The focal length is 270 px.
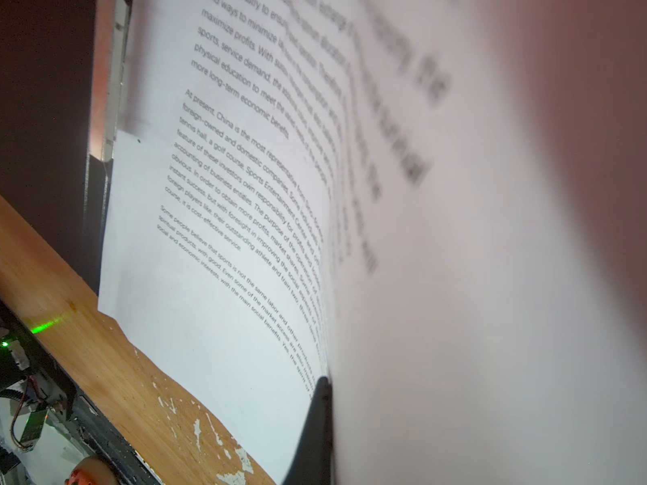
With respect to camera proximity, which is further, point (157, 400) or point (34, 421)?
point (34, 421)

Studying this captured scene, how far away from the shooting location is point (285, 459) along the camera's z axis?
0.609 ft

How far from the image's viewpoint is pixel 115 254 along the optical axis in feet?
0.646

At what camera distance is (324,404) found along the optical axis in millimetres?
78

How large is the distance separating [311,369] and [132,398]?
22.9 centimetres

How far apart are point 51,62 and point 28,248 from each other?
0.631ft

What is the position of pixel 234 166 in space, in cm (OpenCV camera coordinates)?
(-4.2, -3.4, 12.9)

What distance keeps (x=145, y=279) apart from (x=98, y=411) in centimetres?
24.1

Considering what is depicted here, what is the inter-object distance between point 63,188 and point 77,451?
1.248 feet

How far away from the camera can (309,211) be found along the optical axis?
12.0 cm

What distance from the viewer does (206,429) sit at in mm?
226

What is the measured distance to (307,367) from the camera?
0.488 feet

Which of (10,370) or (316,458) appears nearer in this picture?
(316,458)

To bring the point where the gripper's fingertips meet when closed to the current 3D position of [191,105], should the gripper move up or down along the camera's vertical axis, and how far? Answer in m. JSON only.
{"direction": "up", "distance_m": 0.108}

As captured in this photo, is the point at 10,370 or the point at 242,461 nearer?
the point at 242,461

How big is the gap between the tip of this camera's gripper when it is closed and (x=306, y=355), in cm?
5.2

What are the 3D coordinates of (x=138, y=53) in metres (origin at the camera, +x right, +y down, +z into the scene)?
(-0.087, -0.084, 0.129)

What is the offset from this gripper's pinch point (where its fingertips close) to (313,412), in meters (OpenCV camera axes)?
(-0.005, -0.004, -0.019)

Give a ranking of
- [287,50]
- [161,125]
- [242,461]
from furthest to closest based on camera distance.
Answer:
[242,461] > [161,125] > [287,50]

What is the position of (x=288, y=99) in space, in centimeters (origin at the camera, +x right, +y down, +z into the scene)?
(-1.4, -5.3, 10.7)

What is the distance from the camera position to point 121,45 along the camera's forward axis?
119 millimetres

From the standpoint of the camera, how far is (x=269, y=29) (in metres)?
0.100

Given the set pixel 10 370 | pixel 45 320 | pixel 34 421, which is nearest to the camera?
pixel 45 320

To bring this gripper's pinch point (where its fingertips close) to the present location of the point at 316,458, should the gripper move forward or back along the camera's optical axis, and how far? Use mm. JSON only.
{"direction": "back", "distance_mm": 33}

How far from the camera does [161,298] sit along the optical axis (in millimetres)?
187

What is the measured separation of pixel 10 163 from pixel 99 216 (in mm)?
117

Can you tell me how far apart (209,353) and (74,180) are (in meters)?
0.148
